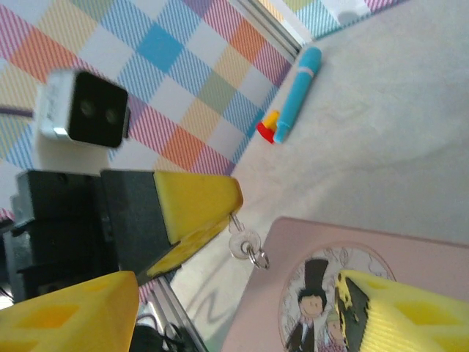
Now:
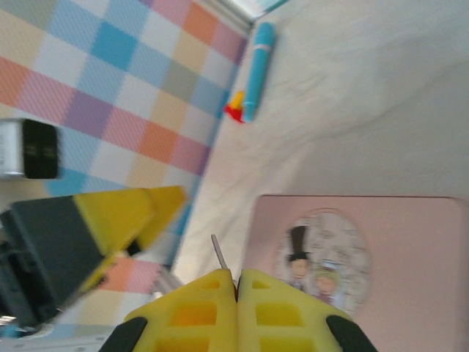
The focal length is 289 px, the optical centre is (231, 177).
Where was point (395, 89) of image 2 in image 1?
[449, 129]
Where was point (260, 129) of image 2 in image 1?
[289, 151]
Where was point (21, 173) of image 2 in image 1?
moved
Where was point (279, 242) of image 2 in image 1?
[292, 272]
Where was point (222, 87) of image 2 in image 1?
[257, 105]
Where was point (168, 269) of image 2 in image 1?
[167, 280]
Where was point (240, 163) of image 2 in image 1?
[263, 183]
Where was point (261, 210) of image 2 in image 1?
[277, 234]
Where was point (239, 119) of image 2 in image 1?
[269, 139]
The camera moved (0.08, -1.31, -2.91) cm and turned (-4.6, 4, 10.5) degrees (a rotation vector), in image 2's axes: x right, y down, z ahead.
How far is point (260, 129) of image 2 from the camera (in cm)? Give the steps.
In image 1: (289, 151)
Lens distortion: small
With the camera's turn undone = (289, 151) rotated by (4.6, -4, -10.5) degrees = (261, 120)
Shift in y = 120 - 129 = -9 px, too small to triangulate
Depth ≈ 59.5 cm
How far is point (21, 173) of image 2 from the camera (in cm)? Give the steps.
In image 1: it moved, so can't triangulate
Depth ≈ 18.9 cm
